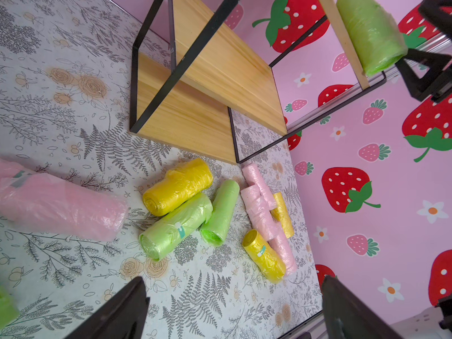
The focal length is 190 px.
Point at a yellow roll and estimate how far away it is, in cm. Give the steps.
Pixel: (188, 179)
Edge pixels: (146, 206), (208, 166)
Span in pixels = √((208 − 146)² + (206 − 166)²) = 74 px
Physical span ≈ 14.1 cm
Depth = focal length × physical span / span in pixels = 190 × 14.1 / 74 = 36.2 cm
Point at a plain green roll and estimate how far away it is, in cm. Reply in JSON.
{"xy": [215, 228], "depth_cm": 38.0}
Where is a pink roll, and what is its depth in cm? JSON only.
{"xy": [251, 171], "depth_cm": 53.4}
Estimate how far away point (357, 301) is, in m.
0.07
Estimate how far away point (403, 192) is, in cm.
59.7
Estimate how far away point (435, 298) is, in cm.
51.3
